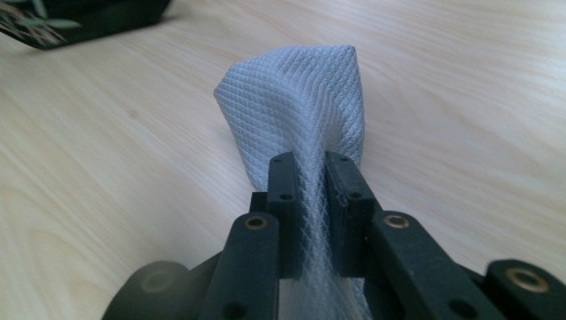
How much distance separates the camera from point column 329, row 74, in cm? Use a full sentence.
Looking through the camera, point column 329, row 74 is about 11.2 centimetres away.
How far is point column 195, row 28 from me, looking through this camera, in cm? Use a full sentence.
In this image, the depth of point column 195, row 28 is roughly 21.9 centimetres.
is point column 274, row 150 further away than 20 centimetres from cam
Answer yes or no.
no
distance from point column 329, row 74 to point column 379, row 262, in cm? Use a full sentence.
A string stretched from point column 329, row 74 to point column 379, row 262 would measure 7.3 centimetres.
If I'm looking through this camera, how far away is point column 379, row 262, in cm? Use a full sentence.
Point column 379, row 262 has a depth from the camera of 6.8 centimetres.
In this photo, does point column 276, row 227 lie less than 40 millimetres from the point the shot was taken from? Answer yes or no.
no
